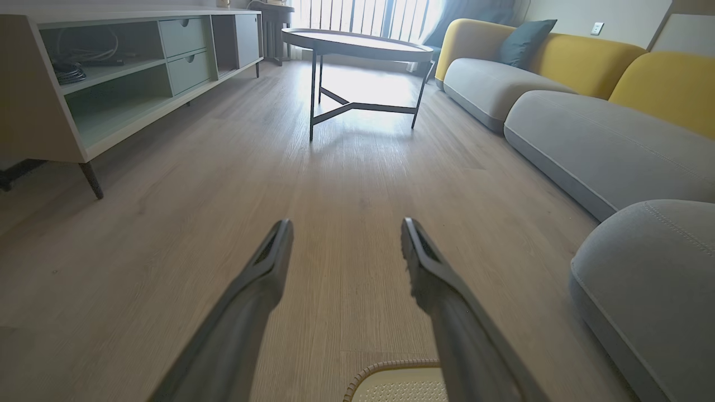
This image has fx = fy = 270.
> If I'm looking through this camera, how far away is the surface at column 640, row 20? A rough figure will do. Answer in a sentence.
The estimated depth of the surface at column 640, row 20 from the camera is 161 cm.
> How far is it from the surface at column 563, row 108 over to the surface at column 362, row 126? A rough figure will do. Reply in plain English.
Straight-line distance, the surface at column 563, row 108 to the surface at column 362, row 126: 100 cm.
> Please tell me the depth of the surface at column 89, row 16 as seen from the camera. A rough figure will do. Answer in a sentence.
The estimated depth of the surface at column 89, row 16 from the camera is 79 cm.
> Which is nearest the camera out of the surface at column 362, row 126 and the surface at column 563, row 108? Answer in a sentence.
In this photo, of the surface at column 362, row 126 and the surface at column 563, row 108, the one closer to the camera is the surface at column 563, row 108.
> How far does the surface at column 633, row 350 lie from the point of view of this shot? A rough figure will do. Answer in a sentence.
The surface at column 633, row 350 is at a depth of 49 cm.
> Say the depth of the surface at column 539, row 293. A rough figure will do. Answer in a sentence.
The z-distance from the camera to the surface at column 539, row 293 is 72 cm.
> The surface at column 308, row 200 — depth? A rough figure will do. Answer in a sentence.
The estimated depth of the surface at column 308, row 200 from the camera is 98 cm.
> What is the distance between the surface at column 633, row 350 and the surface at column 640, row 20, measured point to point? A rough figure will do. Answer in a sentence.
A string stretched from the surface at column 633, row 350 to the surface at column 640, row 20 would measure 221 cm.
